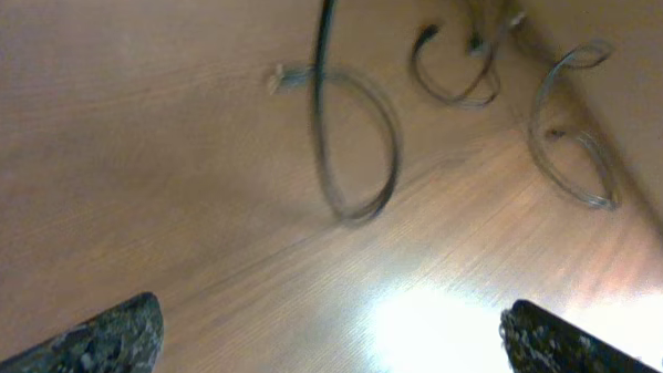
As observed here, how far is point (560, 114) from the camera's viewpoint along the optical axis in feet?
1.961

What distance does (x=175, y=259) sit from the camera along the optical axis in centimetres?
25.4

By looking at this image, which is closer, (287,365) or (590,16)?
(287,365)

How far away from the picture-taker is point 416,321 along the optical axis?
32.7 centimetres

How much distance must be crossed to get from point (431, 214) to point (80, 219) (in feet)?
1.003

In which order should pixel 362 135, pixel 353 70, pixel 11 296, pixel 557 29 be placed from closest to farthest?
pixel 11 296, pixel 362 135, pixel 353 70, pixel 557 29

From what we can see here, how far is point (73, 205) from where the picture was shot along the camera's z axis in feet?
0.781

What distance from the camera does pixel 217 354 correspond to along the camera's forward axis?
9.67 inches

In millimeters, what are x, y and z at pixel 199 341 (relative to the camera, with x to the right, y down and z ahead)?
(-89, 105, 244)

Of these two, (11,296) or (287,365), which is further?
(287,365)

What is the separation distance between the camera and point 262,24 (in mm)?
365

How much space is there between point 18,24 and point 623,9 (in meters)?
0.808

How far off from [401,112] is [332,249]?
0.624 feet

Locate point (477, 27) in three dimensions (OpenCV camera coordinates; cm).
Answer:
(23.3, -25.4, 56.5)

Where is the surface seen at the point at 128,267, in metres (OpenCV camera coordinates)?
(-0.134, 0.054, 0.240)

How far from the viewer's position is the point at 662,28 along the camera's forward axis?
0.561m

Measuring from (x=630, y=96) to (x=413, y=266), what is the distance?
0.582m

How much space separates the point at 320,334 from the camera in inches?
11.11

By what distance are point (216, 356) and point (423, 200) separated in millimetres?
245

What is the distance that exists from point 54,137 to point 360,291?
0.255m

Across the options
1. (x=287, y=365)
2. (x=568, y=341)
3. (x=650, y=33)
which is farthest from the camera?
(x=650, y=33)

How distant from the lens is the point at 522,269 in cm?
41.8

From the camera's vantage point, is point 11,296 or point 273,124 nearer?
point 11,296
